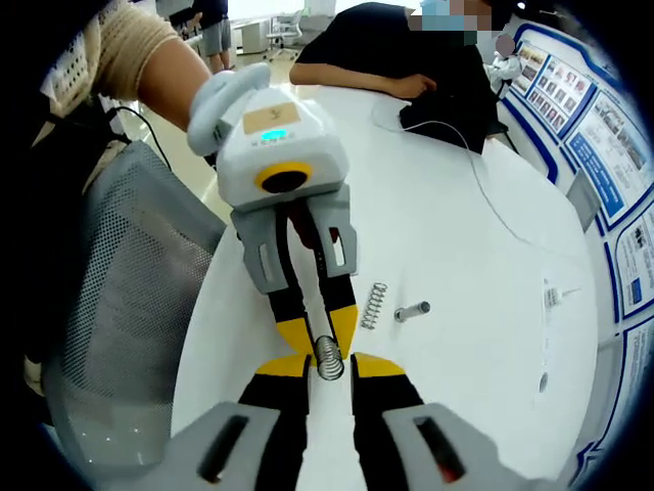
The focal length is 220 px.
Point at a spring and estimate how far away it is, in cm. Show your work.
Pixel: (373, 306)
Edge pixels: (365, 328), (382, 283)
Span in the image = sqrt((382 - 365)**2 + (328 - 283)**2) = 48 px
Actual span ~ 5.4 cm
Depth = focal length * actual span / span in the image = 220 * 5.4 / 48 = 24.8 cm
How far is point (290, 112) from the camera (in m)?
0.081
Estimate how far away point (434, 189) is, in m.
0.322
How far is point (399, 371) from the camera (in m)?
0.078
